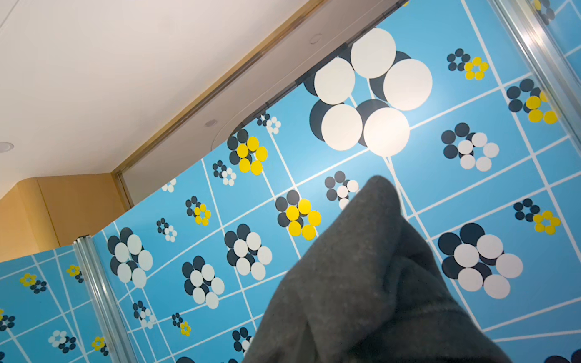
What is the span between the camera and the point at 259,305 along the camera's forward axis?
70.3 cm

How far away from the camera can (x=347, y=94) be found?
56.6 cm

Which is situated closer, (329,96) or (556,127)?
(556,127)

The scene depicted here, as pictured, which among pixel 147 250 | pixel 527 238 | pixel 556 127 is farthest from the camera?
pixel 147 250

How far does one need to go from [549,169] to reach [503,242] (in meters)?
0.14

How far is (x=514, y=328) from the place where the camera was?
1.502ft

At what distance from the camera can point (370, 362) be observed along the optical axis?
67 mm

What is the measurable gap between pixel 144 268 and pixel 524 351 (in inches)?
35.85

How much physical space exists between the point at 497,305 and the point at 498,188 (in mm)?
198

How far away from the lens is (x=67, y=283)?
0.87m

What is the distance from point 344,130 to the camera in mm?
575

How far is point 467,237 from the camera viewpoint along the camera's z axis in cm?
48.1

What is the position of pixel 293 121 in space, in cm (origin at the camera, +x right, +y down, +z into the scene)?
(1.2, -12.8, 62.8)

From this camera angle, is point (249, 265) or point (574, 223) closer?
point (574, 223)

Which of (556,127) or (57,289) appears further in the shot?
(57,289)

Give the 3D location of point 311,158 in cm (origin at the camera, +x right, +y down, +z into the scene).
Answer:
(5.3, -4.9, 61.4)

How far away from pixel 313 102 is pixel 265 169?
185mm

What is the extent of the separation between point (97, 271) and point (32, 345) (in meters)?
0.19

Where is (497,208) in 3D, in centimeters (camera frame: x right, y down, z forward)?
(36.6, 4.5, 45.4)

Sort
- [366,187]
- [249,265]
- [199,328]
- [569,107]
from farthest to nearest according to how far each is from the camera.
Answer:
[199,328]
[249,265]
[569,107]
[366,187]

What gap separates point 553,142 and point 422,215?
0.24 metres

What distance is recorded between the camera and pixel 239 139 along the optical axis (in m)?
0.69

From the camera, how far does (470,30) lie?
1.467 ft
